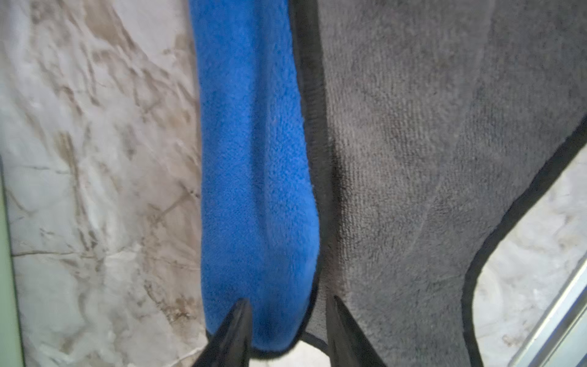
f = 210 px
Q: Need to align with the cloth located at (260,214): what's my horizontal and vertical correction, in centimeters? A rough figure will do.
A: left by 1; up by 3
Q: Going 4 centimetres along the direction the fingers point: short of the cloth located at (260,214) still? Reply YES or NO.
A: NO
